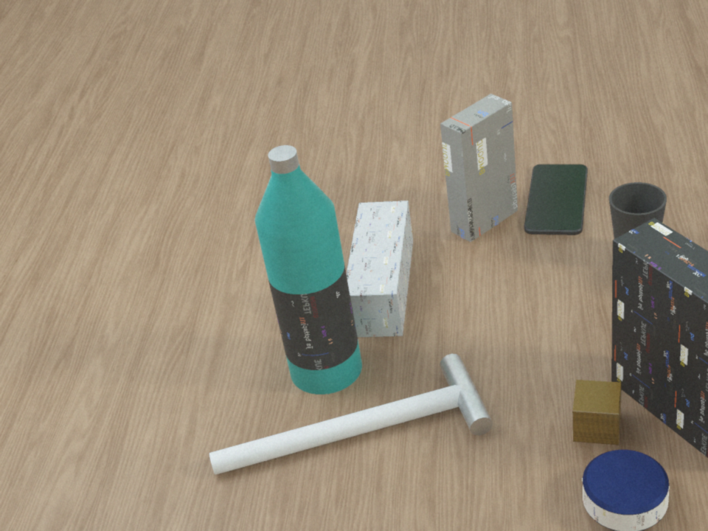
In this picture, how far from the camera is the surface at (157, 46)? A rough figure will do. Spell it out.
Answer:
Two hundred fourteen centimetres.
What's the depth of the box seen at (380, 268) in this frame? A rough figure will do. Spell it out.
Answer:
One hundred forty-one centimetres.
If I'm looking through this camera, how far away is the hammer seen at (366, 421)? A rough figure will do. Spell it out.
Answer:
One hundred twenty-seven centimetres.
